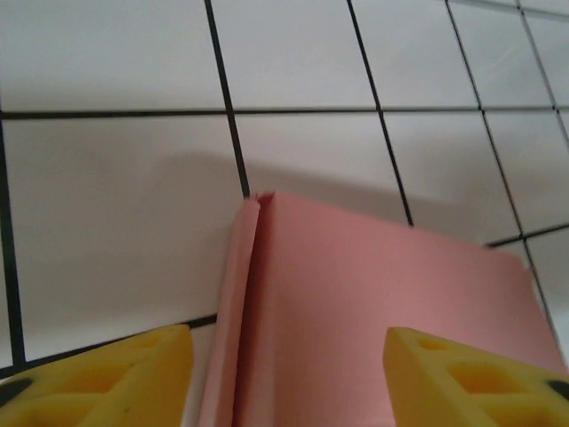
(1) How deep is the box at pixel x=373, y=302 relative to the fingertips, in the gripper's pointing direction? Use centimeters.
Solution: 4.0
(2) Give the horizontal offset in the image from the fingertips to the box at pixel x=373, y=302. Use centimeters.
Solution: 3.4 right
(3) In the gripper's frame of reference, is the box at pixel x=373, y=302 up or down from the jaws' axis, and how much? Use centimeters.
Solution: 2.0 down
